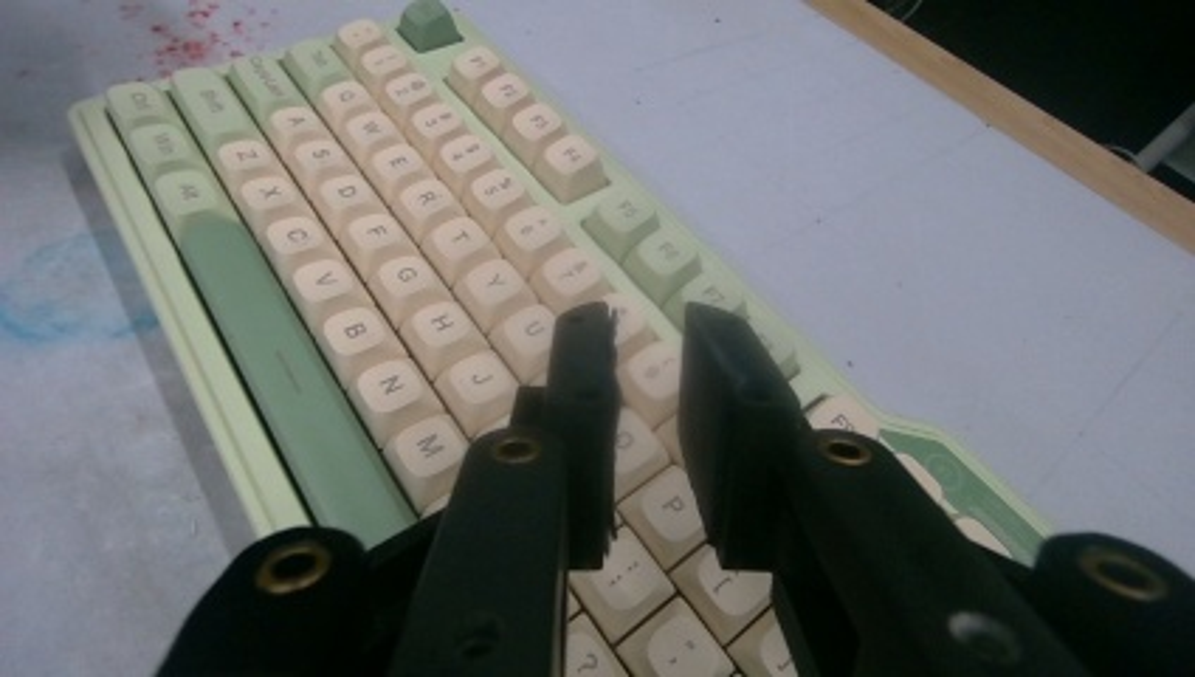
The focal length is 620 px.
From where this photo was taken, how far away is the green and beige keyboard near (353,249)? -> 17.1 centimeters
